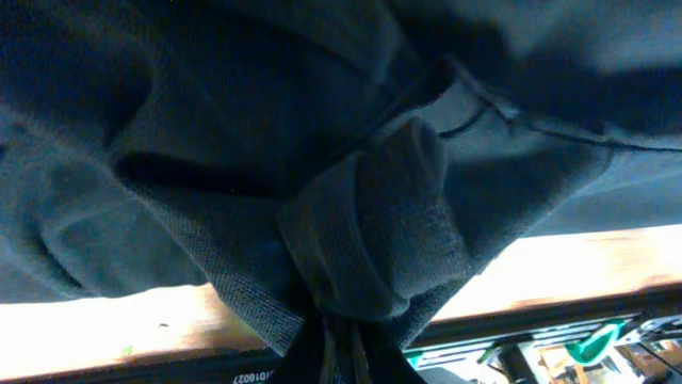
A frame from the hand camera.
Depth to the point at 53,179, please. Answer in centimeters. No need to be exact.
11 cm
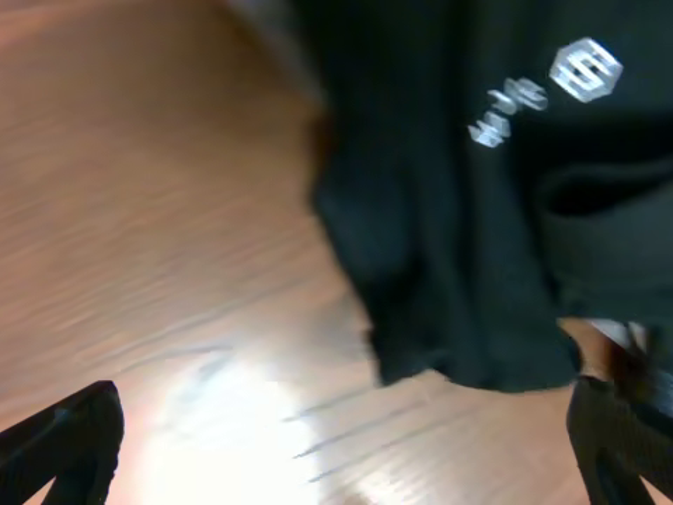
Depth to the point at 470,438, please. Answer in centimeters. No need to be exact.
26 cm
